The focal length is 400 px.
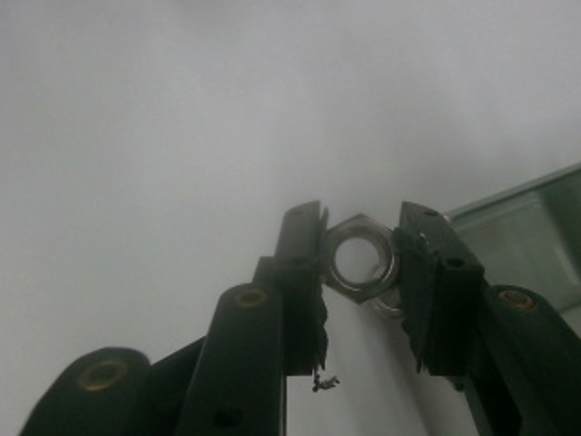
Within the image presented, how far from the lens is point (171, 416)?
62 mm

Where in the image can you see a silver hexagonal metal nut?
(360, 258)

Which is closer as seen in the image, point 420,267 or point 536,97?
point 420,267

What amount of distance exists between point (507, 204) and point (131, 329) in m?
0.165

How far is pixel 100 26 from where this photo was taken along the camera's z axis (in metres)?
0.196

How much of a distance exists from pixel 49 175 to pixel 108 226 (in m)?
0.036

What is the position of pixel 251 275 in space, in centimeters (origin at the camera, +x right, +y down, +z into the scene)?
(-1.6, 2.4, 16.5)

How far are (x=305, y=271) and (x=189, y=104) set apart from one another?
132 mm

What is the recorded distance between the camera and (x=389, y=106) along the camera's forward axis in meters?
0.178

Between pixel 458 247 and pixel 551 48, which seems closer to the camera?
pixel 458 247

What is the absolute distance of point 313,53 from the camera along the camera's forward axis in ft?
0.611

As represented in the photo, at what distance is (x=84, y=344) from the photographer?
0.539ft

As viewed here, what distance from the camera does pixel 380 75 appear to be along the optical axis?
182 mm

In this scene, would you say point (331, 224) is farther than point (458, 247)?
Yes

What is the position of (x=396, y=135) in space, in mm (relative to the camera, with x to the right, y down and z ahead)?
(48, -37, 175)

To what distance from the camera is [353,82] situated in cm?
18.2

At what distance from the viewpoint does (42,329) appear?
0.167 metres
